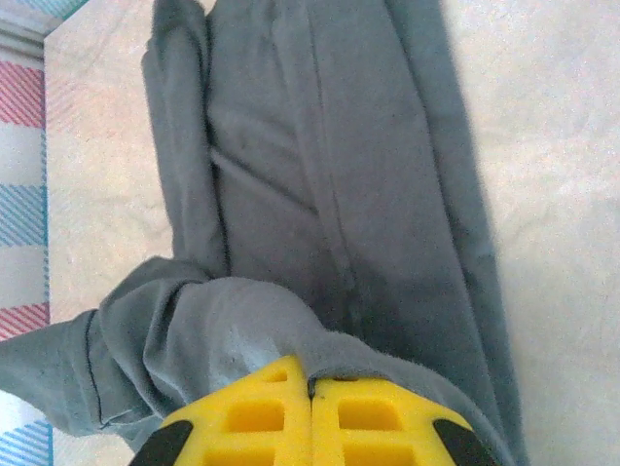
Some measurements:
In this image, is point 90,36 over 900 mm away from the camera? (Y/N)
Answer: N
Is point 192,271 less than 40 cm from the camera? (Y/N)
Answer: Y
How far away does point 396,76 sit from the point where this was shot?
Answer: 19.3 cm
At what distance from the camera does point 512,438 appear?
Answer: 16.8 cm
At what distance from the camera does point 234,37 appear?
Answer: 27.2 cm
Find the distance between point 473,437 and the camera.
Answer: 5.9 cm
